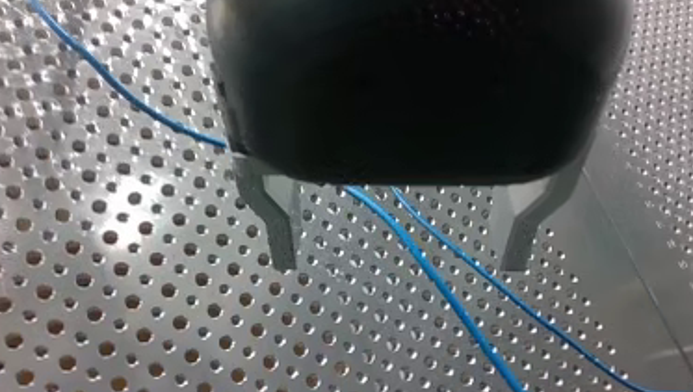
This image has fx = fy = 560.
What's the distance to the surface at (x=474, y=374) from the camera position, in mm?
The depth is 376 mm.

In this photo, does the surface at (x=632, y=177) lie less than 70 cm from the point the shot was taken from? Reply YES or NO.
YES.

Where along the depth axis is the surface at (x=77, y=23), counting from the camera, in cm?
37.6 cm from the camera.

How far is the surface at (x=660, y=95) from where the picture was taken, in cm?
Roughly 57.6 cm.

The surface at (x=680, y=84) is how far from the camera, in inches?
23.5 in from the camera.

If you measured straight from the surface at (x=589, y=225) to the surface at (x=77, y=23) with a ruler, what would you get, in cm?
It comes to 41.2 cm.

